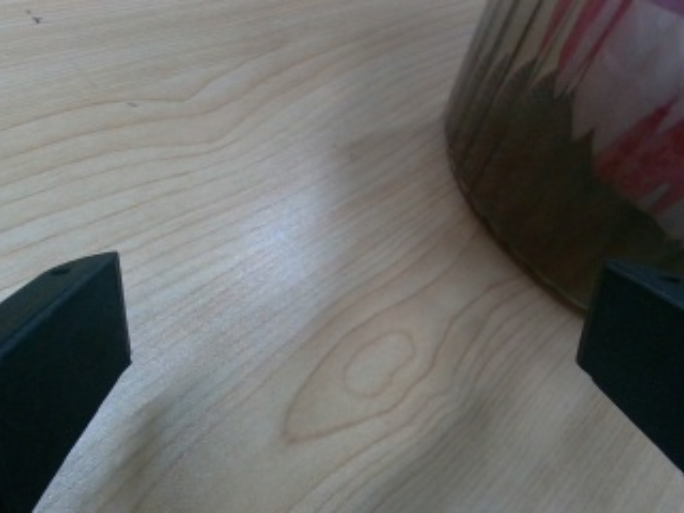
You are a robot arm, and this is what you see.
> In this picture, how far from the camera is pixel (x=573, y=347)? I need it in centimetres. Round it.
roughly 14 cm
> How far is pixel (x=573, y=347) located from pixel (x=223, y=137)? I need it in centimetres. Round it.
roughly 13 cm
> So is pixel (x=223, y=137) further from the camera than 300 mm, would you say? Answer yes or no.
no
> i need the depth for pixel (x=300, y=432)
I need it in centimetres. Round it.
roughly 11 cm
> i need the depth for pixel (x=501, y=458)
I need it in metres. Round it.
roughly 0.12 m
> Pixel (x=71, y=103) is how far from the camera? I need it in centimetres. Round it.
roughly 15 cm
